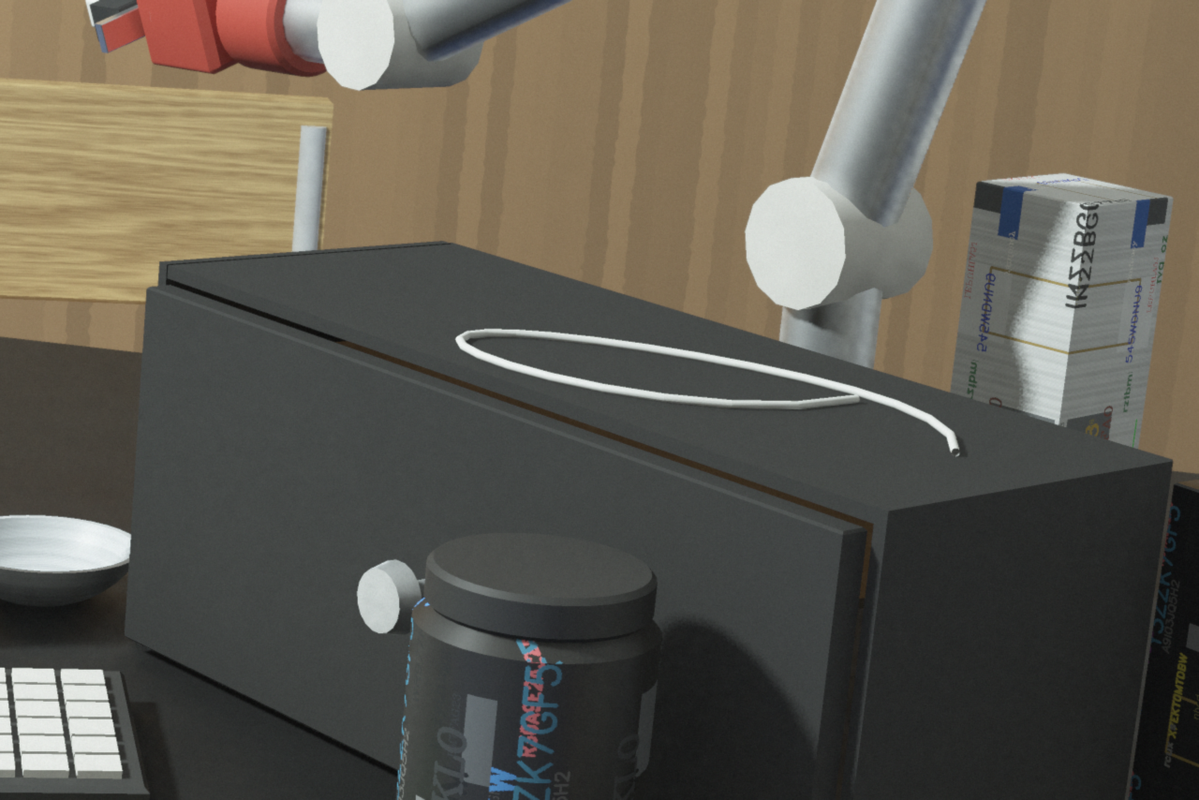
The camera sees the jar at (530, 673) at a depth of 969 mm.
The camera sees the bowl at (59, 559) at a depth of 1389 mm.
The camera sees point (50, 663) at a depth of 1272 mm.
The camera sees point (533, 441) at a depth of 1097 mm.
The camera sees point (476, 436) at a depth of 1119 mm.
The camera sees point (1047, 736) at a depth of 1085 mm.
